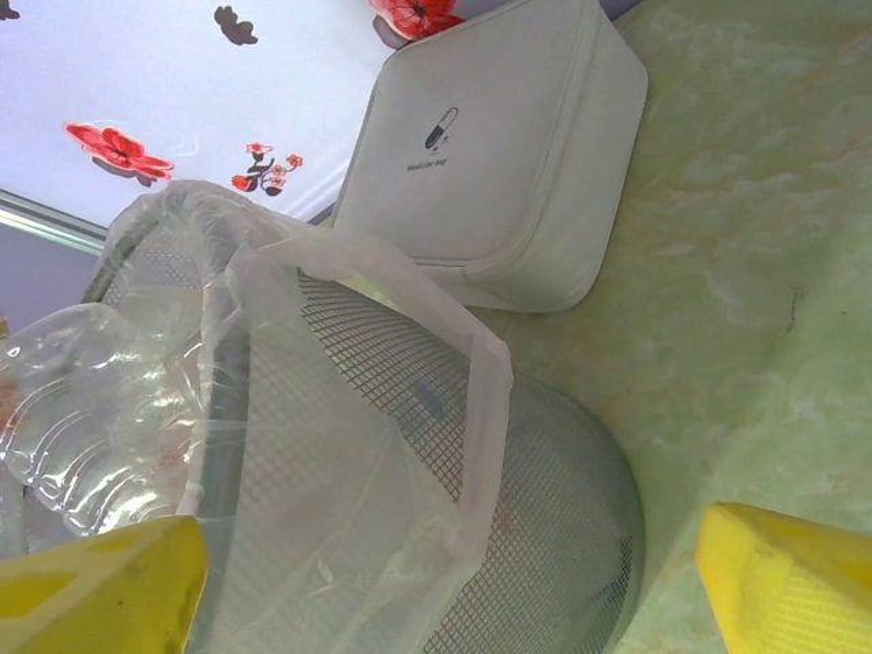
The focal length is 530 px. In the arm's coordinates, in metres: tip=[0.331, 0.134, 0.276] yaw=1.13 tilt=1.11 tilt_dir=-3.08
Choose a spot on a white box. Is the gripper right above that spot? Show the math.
White box: pixel (500, 200)
Going straight down, the gripper lands at: (820, 567)
Gap right in the image: about -0.099 m
Gap up in the image: about 0.232 m
Image right, in the arm's axes = (cos(yaw), sin(yaw)) = (cos(1.13), sin(1.13)) = (0.427, 0.904)
Image up, in the arm's axes = (-sin(yaw), cos(yaw)) = (-0.904, 0.427)
Move = gap right * image right + gap up * image up = -0.099 * (0.427, 0.904) + 0.232 * (-0.904, 0.427) = (-0.252, 0.010) m
Target = tip + move = (0.331, 0.134) + (-0.252, 0.010) = (0.079, 0.144) m
Distance to move = sqrt((-0.252)^2 + 0.010^2) = 0.252 m
Lined up (within 0.02 m)? 0.252 >= 0.02, so no
